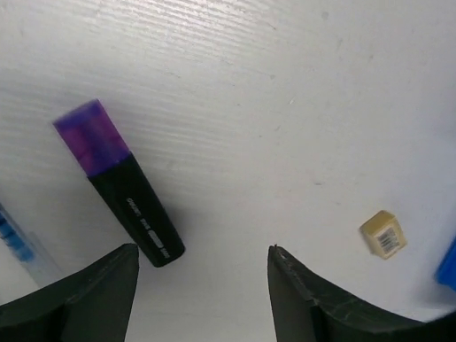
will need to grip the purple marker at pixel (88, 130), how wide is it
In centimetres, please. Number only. 2.6
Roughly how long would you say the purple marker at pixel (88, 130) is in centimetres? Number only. 10.3
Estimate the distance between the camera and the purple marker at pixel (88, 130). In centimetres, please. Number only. 17.5
